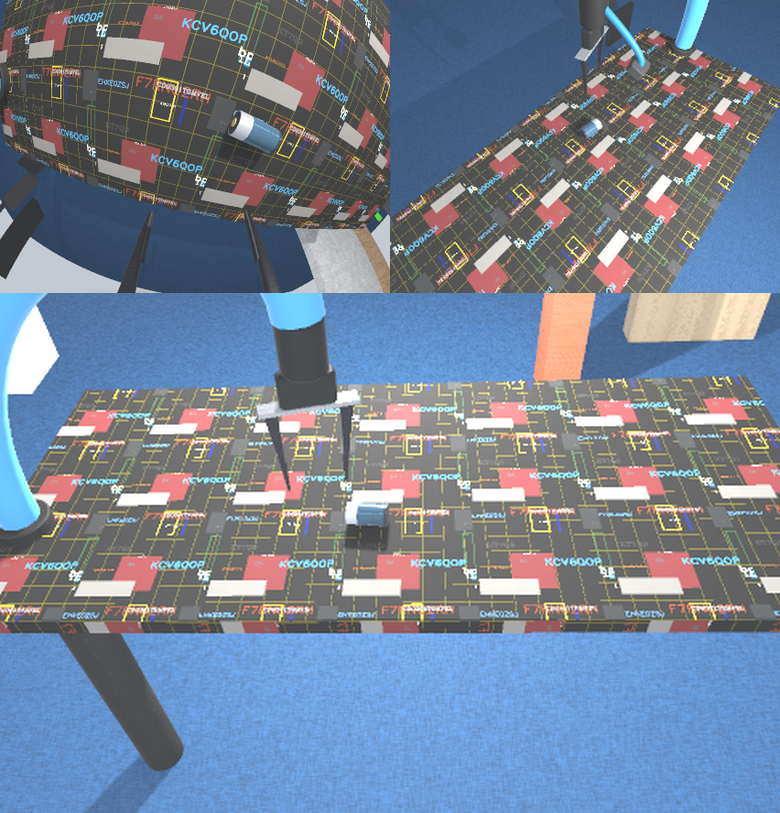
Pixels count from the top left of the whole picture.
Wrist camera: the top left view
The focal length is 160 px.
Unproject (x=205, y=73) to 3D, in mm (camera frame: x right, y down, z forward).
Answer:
(12, -87, 183)

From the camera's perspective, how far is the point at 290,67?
171 millimetres

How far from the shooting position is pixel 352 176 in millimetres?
239

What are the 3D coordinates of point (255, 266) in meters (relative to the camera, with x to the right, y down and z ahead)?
(0.919, 1.802, 1.904)

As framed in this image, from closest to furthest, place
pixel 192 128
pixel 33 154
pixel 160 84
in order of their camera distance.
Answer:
pixel 160 84, pixel 192 128, pixel 33 154

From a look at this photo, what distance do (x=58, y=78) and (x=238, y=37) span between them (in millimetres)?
264

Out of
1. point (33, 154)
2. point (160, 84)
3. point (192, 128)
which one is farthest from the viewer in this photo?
point (33, 154)

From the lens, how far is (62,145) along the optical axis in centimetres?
23.4

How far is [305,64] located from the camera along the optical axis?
165 millimetres

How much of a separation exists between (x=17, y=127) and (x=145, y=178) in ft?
1.122

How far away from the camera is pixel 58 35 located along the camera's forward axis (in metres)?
0.149

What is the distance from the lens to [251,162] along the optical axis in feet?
0.767

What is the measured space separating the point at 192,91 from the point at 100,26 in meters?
0.159

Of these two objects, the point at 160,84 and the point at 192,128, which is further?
the point at 192,128

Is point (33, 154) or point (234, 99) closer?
point (234, 99)

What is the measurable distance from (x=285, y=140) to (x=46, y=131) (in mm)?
413

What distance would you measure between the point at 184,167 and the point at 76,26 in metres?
0.272

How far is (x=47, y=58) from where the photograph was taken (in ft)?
0.538

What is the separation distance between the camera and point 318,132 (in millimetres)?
205

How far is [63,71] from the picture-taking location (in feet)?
0.581

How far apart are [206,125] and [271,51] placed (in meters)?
0.128

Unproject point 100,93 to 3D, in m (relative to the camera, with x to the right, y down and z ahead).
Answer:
(-0.130, -0.076, 0.195)
